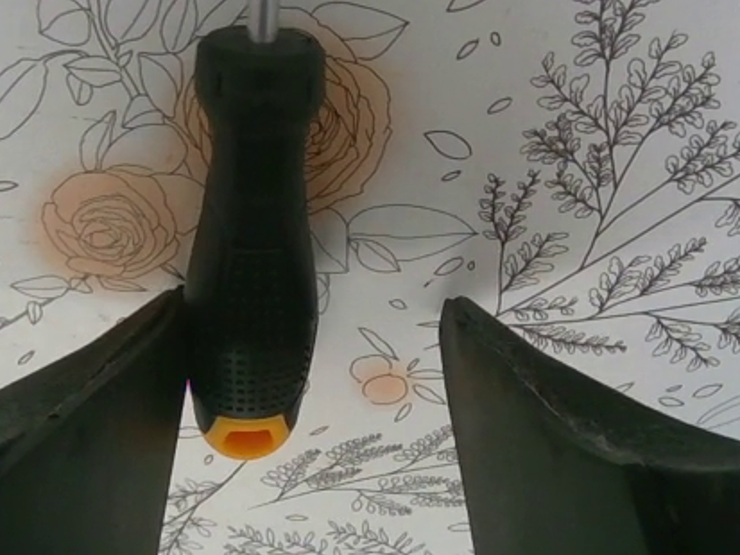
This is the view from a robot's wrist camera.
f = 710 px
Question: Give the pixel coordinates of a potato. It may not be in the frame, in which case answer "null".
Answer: null

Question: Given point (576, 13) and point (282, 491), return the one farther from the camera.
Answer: point (282, 491)

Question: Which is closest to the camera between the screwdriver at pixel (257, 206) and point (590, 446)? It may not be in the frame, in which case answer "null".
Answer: point (590, 446)

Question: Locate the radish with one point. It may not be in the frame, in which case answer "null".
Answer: null

